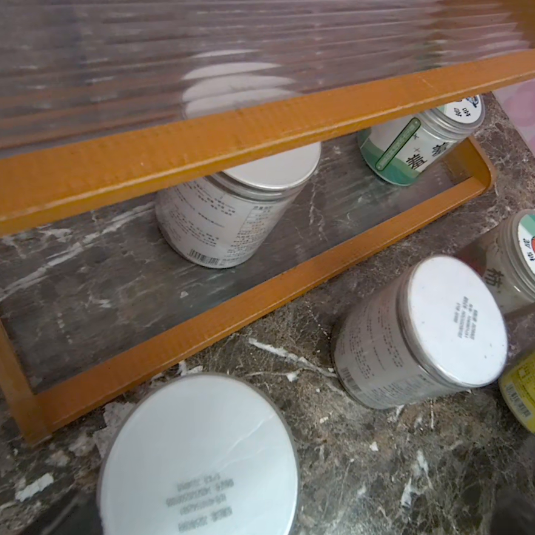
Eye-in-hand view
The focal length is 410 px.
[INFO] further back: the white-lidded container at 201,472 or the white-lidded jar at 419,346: the white-lidded jar
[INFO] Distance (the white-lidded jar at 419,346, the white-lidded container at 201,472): 14.6 centimetres
